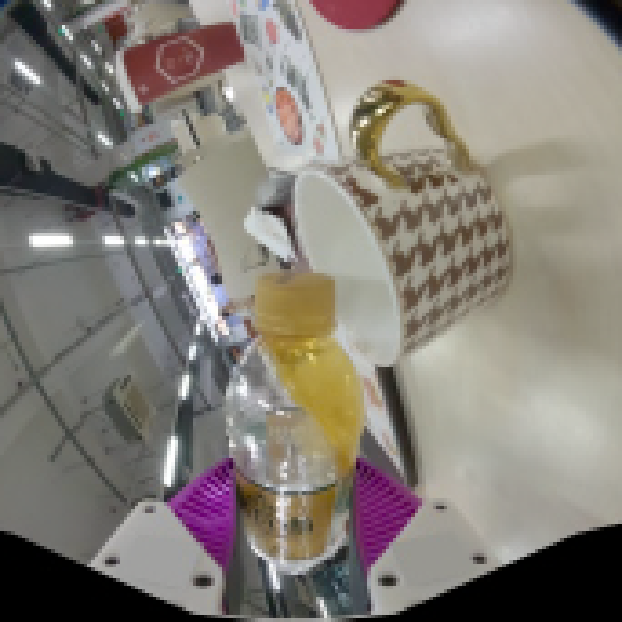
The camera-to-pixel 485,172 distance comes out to 9.3 cm.
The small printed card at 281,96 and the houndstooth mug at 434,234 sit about 22.3 cm from each other.
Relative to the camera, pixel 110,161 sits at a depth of 512.5 cm.
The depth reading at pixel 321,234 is 13.9 cm.
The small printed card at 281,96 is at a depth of 22.5 cm.
